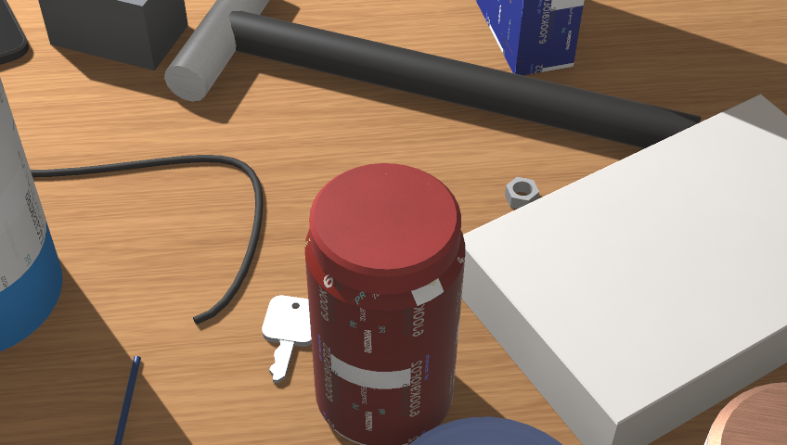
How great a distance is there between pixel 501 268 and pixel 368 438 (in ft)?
0.340

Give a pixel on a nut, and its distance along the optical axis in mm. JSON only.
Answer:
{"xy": [521, 187], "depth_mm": 643}

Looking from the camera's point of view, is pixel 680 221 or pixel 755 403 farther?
pixel 680 221

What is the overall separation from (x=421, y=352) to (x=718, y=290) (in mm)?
159

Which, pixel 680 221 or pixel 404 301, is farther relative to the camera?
pixel 680 221

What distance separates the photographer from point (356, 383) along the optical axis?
49.4 cm

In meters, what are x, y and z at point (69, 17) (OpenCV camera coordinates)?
(-0.196, -0.124, 0.701)

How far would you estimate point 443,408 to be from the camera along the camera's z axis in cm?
53.1

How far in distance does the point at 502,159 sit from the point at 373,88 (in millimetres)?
95

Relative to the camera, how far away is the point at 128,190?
25.32 inches

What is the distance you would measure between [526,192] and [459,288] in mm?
179

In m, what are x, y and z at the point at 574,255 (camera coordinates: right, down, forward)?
(0.087, 0.016, 0.563)

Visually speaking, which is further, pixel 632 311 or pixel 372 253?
pixel 632 311

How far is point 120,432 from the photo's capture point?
0.537 meters

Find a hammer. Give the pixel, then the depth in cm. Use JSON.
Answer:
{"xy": [410, 75], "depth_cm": 67.9}

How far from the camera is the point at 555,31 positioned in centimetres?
68.9

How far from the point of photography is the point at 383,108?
2.262ft

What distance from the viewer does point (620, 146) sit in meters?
0.670

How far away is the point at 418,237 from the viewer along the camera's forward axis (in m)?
0.451
